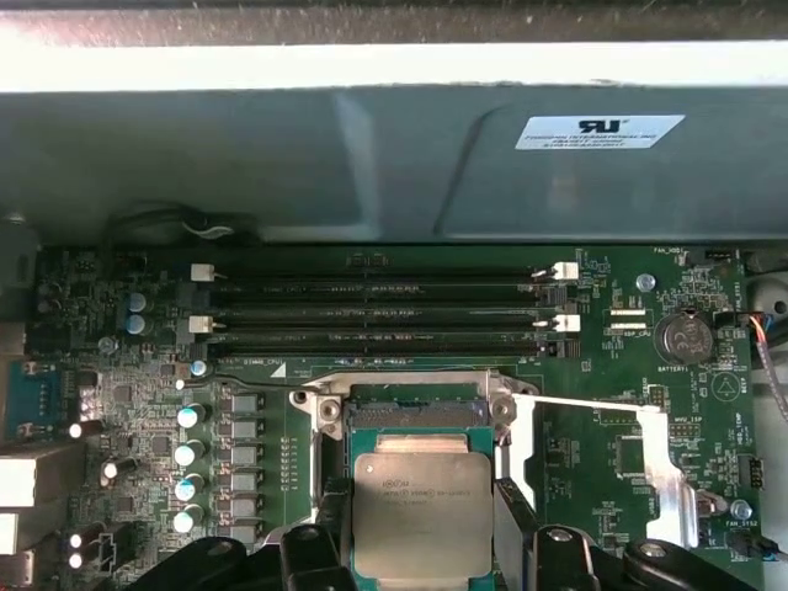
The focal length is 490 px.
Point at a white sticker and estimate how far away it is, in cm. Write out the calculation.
Position in the image: (600, 131)
Endpoints: (521, 134), (668, 131)
Size in pixels = sqrt((668 - 521)**2 + (134 - 131)**2) = 147 px
Actual size ~ 3.0 cm
Depth = focal length * actual size / size in pixels = 490 * 3.0 / 147 = 10.0 cm
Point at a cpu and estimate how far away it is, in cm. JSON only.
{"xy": [421, 499], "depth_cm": 14.5}
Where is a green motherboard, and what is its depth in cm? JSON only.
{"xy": [591, 431], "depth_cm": 20.2}
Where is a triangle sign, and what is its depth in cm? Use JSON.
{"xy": [727, 385], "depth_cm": 20.4}
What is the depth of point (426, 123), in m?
0.10
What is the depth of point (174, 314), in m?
0.20
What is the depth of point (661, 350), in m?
0.20
